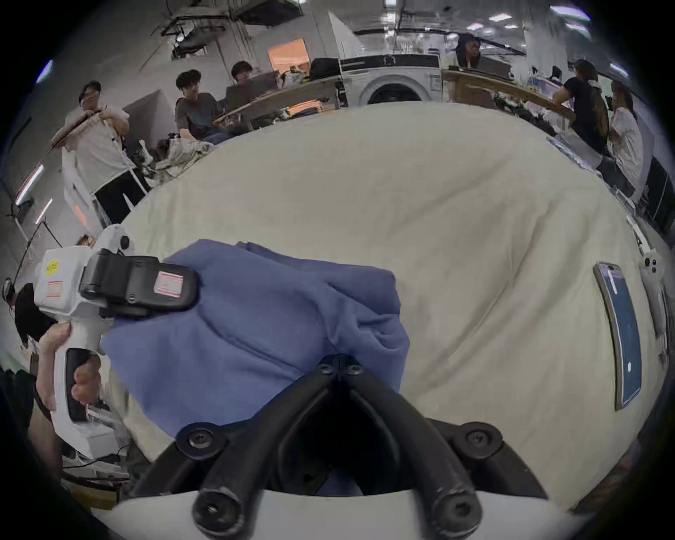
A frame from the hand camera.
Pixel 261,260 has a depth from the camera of 14.0 centimetres.
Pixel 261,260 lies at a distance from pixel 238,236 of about 9.4 centimetres.
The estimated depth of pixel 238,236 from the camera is 20.8 centimetres.
